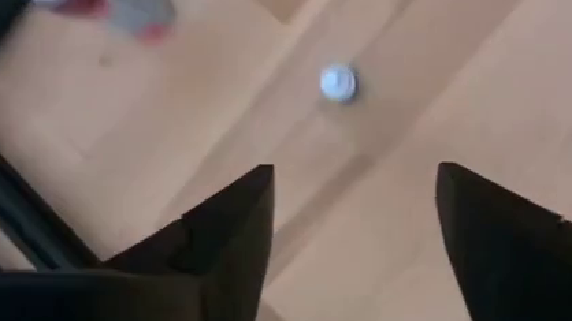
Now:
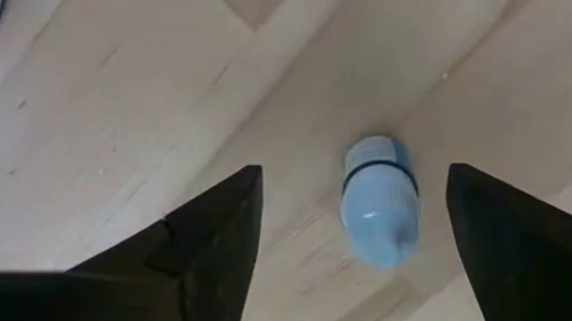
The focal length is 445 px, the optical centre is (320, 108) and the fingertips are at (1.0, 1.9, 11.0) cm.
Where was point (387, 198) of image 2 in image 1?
[343, 83]
